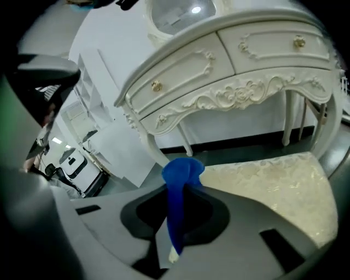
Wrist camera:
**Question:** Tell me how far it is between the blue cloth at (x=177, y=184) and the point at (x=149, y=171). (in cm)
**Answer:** The distance is about 107.9 cm.

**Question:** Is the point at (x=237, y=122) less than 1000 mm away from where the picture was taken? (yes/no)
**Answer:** Yes

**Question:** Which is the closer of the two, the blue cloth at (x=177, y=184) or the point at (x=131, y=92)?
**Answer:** the blue cloth at (x=177, y=184)

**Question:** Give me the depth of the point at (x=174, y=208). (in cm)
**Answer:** The depth is 8.5 cm.

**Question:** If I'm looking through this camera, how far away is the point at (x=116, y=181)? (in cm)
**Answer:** About 127.2 cm from the camera.

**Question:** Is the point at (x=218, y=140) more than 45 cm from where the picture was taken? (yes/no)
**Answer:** Yes

